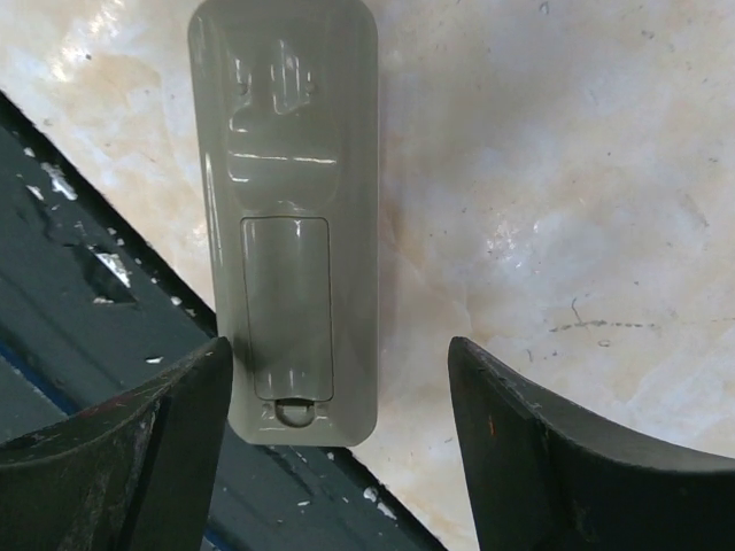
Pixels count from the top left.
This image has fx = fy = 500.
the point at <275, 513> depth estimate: 189 millimetres
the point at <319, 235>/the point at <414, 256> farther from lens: The point at <414, 256>
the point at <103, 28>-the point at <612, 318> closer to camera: The point at <103, 28>
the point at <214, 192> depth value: 133 millimetres
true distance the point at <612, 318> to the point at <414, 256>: 67 millimetres
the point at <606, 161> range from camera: 146 millimetres
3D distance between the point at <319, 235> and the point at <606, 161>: 86 millimetres
